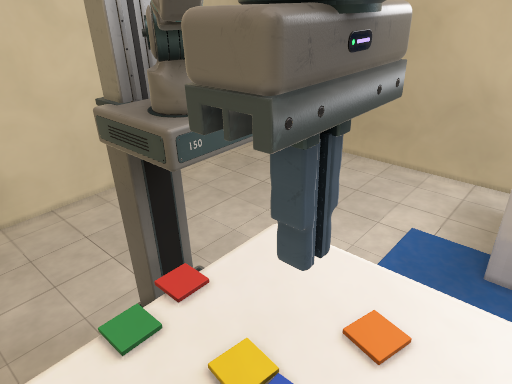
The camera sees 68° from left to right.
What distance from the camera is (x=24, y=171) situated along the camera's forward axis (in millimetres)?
2257

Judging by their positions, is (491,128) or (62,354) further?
(491,128)

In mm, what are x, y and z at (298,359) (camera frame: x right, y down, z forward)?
(37, 148, 331)

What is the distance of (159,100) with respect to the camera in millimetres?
789

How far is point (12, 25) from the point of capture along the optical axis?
2.007 metres

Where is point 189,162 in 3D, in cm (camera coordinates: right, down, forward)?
(-13.6, -6.0, 76.9)

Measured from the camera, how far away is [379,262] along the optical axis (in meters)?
1.859

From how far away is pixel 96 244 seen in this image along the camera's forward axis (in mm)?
2087

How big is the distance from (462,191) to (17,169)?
2826 mm

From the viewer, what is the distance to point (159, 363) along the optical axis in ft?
1.087

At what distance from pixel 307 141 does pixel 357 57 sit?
40 millimetres

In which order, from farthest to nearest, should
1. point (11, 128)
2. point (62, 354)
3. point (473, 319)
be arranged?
point (11, 128), point (62, 354), point (473, 319)

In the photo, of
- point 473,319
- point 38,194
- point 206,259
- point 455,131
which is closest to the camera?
point 473,319

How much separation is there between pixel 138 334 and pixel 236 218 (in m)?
1.945

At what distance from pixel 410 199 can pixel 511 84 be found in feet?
2.951

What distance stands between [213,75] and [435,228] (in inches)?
89.44

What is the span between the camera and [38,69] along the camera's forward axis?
2.158 meters

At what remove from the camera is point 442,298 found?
1.290 feet

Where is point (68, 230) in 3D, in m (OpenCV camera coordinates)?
(-1.110, 0.228, 2.225)

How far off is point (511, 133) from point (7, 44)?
298.9 cm

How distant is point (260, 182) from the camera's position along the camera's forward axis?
2744 mm

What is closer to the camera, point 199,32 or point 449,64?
point 199,32

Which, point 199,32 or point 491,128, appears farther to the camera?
point 491,128
